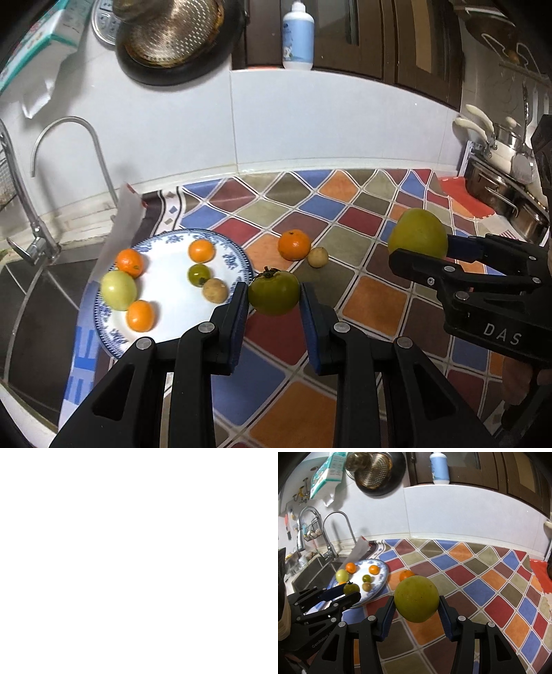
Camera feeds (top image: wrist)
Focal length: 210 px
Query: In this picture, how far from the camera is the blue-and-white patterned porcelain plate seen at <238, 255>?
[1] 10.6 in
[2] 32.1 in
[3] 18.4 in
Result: [1]
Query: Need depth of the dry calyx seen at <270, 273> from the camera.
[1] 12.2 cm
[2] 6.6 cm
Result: [1]
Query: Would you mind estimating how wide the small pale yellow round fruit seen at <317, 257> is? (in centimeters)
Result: 2.8 cm
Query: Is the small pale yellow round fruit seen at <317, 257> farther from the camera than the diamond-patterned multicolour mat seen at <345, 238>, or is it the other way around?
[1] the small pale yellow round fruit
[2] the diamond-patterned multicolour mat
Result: [2]
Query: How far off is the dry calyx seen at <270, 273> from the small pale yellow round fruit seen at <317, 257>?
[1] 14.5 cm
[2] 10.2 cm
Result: [1]
